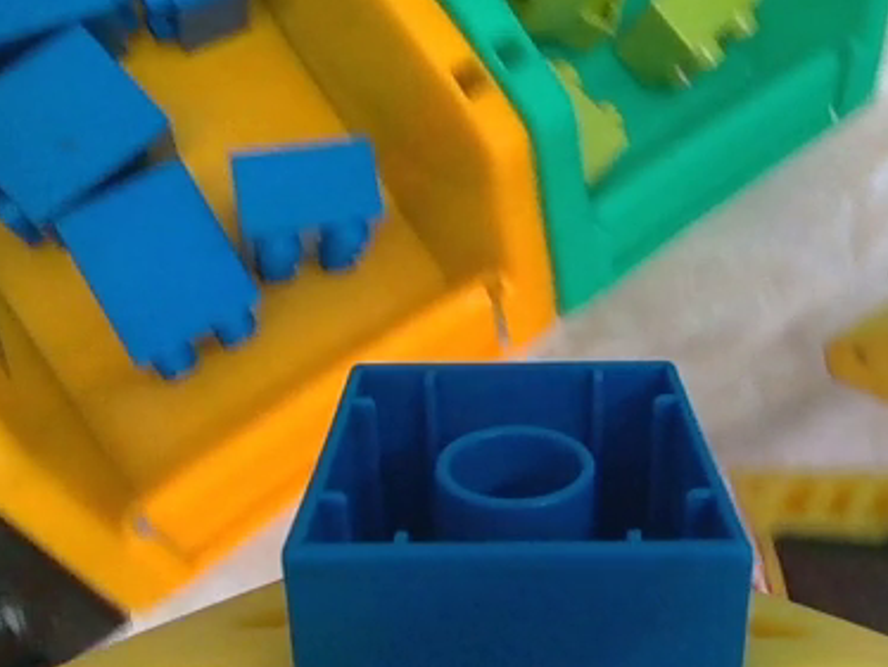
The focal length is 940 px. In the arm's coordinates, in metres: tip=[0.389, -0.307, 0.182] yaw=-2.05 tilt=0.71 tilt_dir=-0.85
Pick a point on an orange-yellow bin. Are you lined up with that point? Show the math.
Orange-yellow bin: pixel (338, 20)
Where the gripper would land if lowered straight down: (519, 628)
Error right in the picture ~ -0.010 m
Error up in the picture ~ 0.119 m
Picture right, in the arm's axes = (cos(yaw), sin(yaw)) = (cos(-2.05), sin(-2.05)) = (-0.461, -0.887)
Picture up, in the arm's axes = (-sin(yaw), cos(yaw)) = (0.887, -0.461)
Move = error right * picture right + error up * picture up = -0.010 * (-0.461, -0.887) + 0.119 * (0.887, -0.461) = (0.110, -0.046) m
New position = tip + move = (0.389, -0.307) + (0.110, -0.046) = (0.499, -0.353) m
Length of the move = sqrt(0.110**2 + (-0.046)**2) = 0.119 m
Lined up (within 0.02 m)? 0.119 >= 0.02, so no
